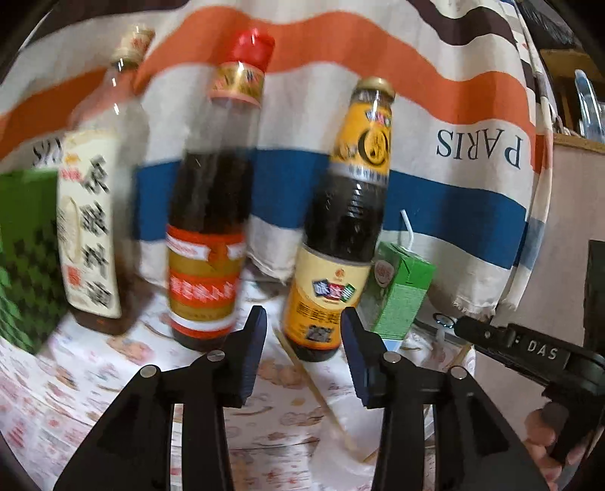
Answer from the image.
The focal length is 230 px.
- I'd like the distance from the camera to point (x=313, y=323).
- 0.181 meters or so.
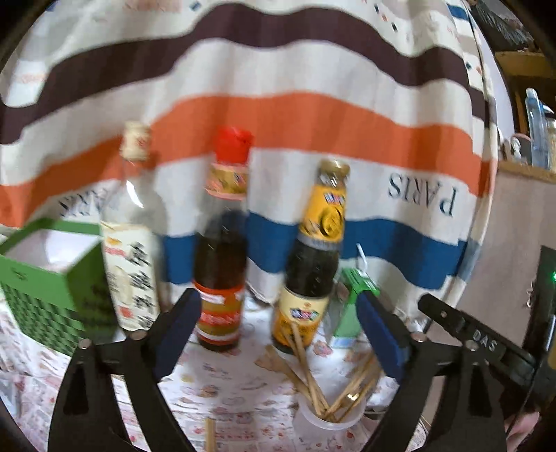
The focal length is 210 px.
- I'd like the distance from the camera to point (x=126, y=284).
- 0.182 meters or so.
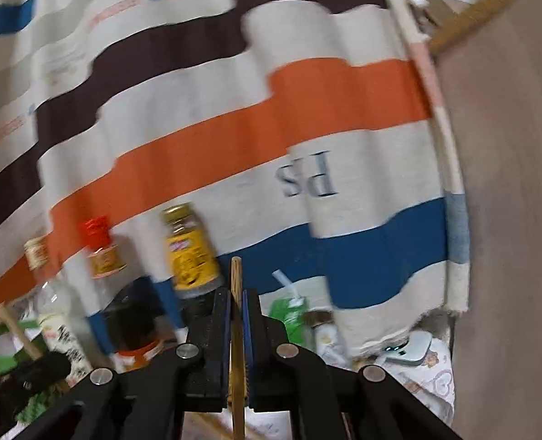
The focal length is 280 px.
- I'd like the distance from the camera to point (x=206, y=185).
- 0.286 meters or so.
